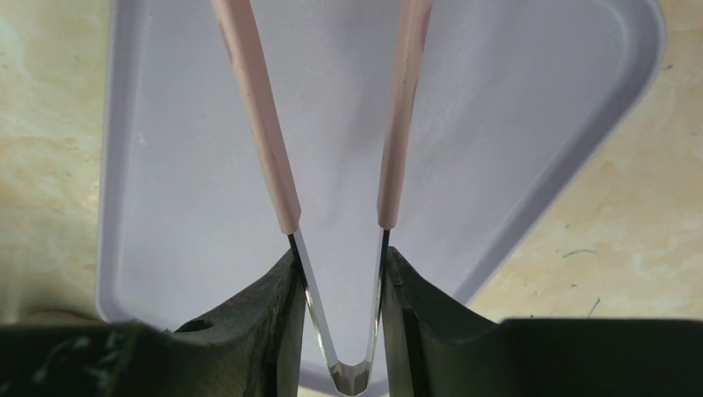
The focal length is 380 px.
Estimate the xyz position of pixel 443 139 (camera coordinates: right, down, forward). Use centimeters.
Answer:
(4.7, -3.0, 19.0)

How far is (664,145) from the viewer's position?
184 millimetres

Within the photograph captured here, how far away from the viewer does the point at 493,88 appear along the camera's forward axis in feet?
0.573

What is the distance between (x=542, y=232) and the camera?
21.7 cm

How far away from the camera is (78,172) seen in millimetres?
213

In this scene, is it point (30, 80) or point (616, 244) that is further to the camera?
point (616, 244)

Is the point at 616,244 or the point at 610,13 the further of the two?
the point at 616,244

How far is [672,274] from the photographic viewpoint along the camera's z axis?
0.227 m

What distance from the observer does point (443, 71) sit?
0.172 metres

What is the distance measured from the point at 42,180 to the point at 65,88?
0.065 metres

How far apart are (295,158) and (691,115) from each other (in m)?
0.195

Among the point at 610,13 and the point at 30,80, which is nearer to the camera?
the point at 610,13

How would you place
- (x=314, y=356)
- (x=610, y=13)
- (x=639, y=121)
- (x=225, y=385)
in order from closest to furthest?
1. (x=225, y=385)
2. (x=610, y=13)
3. (x=639, y=121)
4. (x=314, y=356)

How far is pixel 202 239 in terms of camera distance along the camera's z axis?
0.760 ft

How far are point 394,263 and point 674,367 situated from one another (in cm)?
8.8

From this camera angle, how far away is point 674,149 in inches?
7.28

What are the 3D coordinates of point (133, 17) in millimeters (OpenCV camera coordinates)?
(-97, -80, 166)

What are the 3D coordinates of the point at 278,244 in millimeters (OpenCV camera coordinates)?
(-45, 28, 231)

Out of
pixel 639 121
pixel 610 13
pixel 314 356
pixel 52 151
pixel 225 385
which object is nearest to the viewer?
pixel 225 385

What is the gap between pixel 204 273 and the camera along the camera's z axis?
0.811 feet

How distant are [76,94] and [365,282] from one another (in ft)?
0.627

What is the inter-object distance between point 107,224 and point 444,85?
0.212 meters

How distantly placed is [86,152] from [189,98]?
7.4 cm
